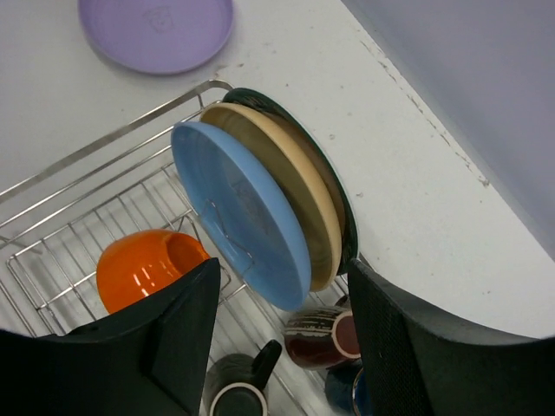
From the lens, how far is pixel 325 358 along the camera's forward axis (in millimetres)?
317

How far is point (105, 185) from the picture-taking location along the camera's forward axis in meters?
0.410

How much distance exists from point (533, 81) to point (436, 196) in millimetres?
177

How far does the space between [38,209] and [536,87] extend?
611mm

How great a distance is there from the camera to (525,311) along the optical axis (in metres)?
0.462

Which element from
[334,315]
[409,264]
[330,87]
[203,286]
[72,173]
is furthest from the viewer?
[330,87]

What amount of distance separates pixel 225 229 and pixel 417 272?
26.5 centimetres

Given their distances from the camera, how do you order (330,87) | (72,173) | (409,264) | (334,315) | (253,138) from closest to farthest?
(253,138) < (334,315) < (72,173) < (409,264) < (330,87)

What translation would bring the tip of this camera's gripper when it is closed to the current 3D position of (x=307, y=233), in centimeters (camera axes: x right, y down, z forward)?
(1.9, -0.2, 11.4)

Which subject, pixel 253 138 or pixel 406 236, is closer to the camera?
pixel 253 138

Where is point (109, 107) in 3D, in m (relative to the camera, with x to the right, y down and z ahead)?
(-0.224, -0.136, 0.433)

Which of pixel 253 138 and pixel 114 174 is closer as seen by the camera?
pixel 253 138

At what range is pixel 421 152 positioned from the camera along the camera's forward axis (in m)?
0.492

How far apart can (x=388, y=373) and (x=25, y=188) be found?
0.343 m

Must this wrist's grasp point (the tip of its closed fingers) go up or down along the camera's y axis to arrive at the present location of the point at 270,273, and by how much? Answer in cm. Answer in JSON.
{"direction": "down", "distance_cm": 3.9}

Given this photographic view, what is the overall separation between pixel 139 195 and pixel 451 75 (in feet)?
1.519

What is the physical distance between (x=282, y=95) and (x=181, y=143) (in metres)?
0.216

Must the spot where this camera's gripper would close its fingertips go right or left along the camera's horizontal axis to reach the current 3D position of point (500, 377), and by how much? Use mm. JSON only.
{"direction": "right", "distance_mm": 30}

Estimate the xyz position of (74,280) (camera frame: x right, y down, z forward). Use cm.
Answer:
(-23.7, 7.6, 38.1)

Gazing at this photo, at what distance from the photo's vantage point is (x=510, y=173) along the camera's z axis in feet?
1.642

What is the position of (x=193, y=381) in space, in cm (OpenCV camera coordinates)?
(-2.7, 5.0, 10.1)

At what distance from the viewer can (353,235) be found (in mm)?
256

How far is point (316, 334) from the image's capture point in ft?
1.047

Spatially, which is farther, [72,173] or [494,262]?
[494,262]

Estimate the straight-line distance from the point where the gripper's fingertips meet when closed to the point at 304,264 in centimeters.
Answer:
10.3

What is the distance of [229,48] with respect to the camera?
479mm

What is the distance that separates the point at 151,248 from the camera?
0.301 metres
